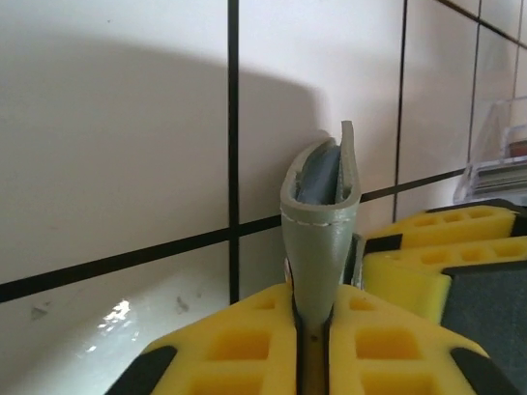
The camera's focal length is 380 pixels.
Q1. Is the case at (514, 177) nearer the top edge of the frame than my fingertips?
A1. yes

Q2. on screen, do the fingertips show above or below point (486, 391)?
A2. above

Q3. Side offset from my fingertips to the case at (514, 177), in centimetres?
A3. 13.0 centimetres right

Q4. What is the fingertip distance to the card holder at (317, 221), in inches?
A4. 1.6 inches

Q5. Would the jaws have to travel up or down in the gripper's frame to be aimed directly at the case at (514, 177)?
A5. down

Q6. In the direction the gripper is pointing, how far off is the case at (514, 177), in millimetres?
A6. 146 millimetres

